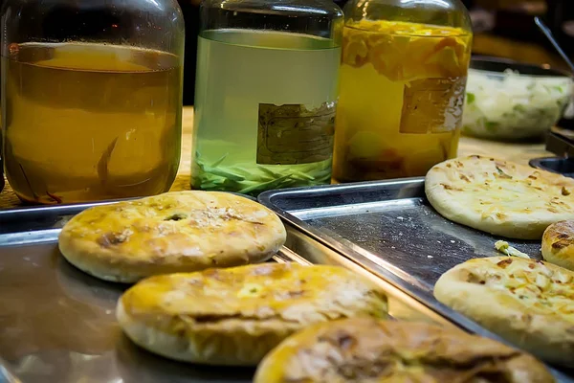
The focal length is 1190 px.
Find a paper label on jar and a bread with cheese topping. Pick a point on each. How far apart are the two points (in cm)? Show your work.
Paper label on jar: at (295, 133), depth ~ 110.6 cm
Bread with cheese topping: at (240, 308), depth ~ 81.8 cm
Difference in the image plane ~ 14.0 cm
Depth difference = 110.6 - 81.8 = 28.8 cm
Straight-line distance = sqrt(difference in the image plane**2 + depth difference**2) = sqrt(14.0**2 + 28.8**2) = 32.0 cm
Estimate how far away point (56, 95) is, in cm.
100.7
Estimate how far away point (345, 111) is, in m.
1.228
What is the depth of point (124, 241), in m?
0.916
